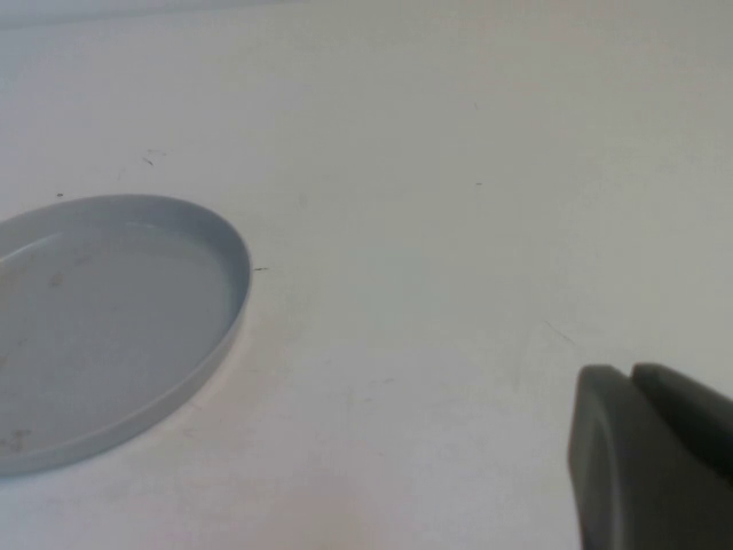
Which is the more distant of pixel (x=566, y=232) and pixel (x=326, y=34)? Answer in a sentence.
Pixel (x=326, y=34) is the farther one.
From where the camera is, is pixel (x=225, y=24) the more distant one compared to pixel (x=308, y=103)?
yes
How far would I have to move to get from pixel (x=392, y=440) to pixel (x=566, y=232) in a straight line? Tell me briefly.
Just about 16.6 cm.
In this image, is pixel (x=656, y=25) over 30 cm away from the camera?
yes
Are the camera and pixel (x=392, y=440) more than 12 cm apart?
yes
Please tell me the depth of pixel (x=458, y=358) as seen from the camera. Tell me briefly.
About 30.5 cm.
